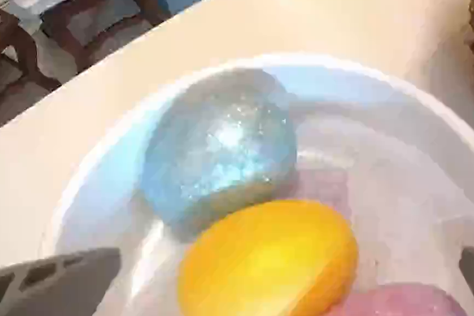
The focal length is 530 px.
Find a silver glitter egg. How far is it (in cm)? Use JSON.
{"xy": [223, 149], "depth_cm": 16.0}
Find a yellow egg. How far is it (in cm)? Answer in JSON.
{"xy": [271, 266], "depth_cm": 14.0}
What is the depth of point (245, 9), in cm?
27.1
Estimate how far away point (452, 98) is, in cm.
23.3
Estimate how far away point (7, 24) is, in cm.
103.9
